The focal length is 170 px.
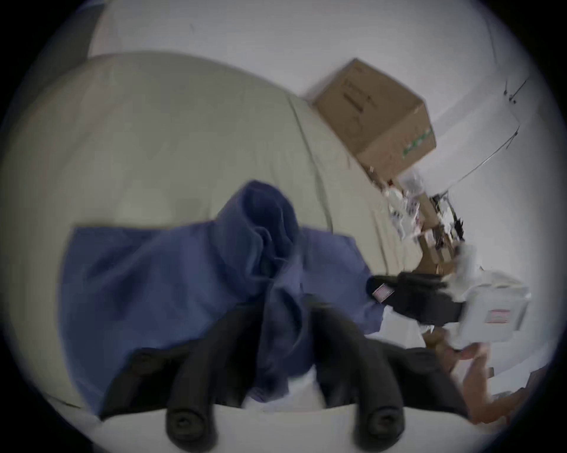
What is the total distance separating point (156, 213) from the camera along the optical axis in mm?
145

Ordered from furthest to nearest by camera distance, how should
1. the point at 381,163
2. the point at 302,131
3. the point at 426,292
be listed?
the point at 381,163 → the point at 302,131 → the point at 426,292

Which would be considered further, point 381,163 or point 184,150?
point 381,163

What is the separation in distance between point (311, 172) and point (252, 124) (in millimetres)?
184

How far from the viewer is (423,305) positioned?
12.2 cm

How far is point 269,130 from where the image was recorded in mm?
371

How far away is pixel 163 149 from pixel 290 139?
0.319 meters

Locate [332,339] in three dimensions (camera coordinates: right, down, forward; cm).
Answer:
(2.1, 4.9, 6.0)

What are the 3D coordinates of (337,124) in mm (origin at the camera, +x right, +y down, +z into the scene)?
(316, -602, 829)

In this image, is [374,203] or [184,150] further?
[374,203]

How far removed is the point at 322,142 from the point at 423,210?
1492 millimetres

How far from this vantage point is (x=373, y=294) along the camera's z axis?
181 mm

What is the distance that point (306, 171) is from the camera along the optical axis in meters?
0.367

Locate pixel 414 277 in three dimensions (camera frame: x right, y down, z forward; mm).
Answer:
(148, 57, 147)

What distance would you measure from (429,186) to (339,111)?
190.7 centimetres

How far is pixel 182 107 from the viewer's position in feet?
0.789

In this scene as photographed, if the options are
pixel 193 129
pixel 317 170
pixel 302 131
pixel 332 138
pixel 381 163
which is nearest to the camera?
pixel 193 129

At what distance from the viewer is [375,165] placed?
33.56 inches

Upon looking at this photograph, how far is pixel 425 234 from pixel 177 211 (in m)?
1.396

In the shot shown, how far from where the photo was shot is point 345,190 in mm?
446

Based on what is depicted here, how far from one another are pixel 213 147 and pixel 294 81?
0.988m

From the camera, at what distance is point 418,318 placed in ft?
0.401

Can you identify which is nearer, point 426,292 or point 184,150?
point 426,292
